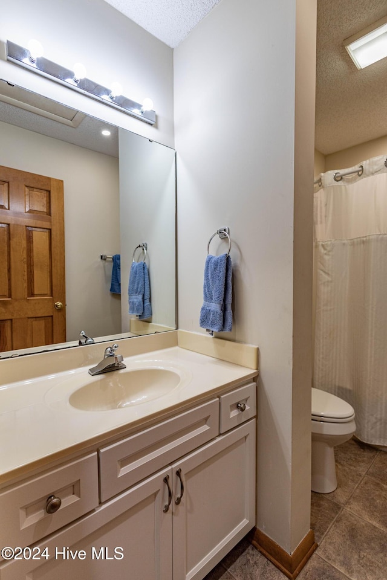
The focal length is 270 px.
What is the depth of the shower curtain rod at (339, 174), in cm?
208.0
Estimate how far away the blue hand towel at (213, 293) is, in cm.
123.3
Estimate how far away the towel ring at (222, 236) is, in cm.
130.9
